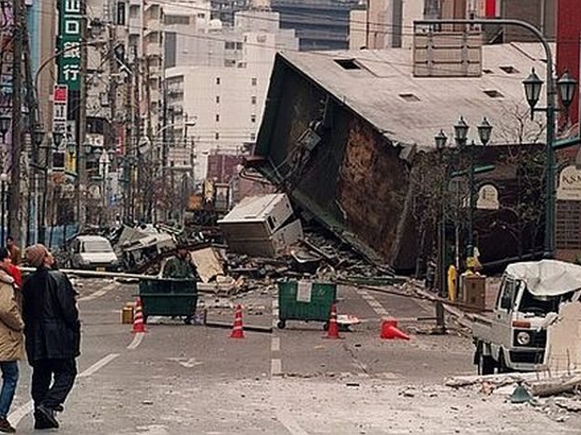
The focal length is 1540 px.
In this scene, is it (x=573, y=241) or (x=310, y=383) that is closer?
(x=310, y=383)

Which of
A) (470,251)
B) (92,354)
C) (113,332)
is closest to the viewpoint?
(92,354)

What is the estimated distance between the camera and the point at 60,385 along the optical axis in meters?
15.1

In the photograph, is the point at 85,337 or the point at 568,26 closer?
the point at 85,337

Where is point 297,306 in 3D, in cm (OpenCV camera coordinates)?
(15, 189, 3278)

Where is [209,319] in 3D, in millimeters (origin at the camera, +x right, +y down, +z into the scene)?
(-1890, 2381, 35904)

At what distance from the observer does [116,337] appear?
30.3 metres

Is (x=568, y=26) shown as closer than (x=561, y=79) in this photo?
No

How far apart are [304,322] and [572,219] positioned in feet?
56.4

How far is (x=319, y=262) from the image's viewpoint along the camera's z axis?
2461 inches

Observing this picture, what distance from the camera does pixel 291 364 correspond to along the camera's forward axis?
24.5 meters

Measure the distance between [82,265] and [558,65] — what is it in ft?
66.0

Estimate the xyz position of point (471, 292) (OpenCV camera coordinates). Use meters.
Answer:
(4.71, 1.95, 40.04)

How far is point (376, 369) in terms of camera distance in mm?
24033

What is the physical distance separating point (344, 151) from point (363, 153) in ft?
5.13

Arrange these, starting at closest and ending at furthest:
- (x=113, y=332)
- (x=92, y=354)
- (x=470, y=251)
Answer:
(x=92, y=354), (x=113, y=332), (x=470, y=251)

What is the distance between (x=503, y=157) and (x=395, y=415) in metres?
44.1

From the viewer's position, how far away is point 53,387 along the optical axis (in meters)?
15.2

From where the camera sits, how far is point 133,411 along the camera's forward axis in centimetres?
1694

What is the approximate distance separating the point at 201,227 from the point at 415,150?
2240 cm

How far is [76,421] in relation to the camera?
15872mm

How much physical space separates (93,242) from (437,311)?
32006mm

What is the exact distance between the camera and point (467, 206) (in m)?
52.3
